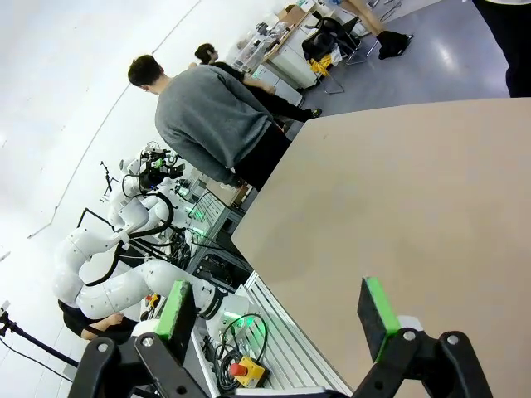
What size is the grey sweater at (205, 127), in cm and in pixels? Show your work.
Physical size ~ 49.0 cm
Edge pixels: (183, 157), (240, 82)
Size in pixels = sqrt((240 - 183)**2 + (157 - 82)**2) = 94 px
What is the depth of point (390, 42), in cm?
263.3
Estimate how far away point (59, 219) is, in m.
3.425
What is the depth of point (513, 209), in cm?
33.4
